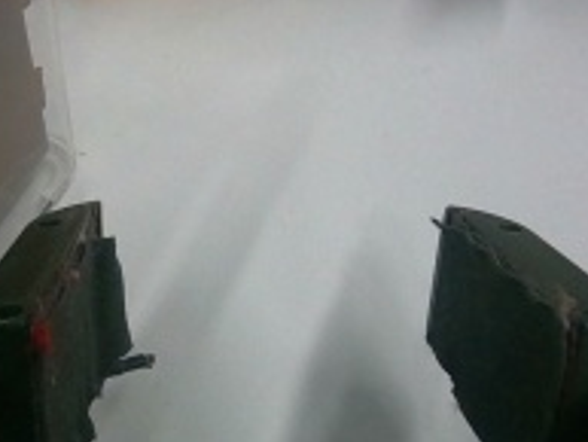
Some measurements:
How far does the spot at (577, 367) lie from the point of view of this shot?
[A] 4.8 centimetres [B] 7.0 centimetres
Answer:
B
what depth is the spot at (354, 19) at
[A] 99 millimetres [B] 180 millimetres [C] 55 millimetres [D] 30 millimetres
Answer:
B
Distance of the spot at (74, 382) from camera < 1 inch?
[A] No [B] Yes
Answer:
A
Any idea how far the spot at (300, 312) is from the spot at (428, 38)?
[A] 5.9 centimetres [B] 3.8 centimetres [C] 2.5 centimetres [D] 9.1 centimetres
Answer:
D
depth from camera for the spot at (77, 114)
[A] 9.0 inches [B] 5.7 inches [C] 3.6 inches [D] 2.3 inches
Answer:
B
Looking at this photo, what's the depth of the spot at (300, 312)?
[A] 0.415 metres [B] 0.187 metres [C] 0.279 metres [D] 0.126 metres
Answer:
D
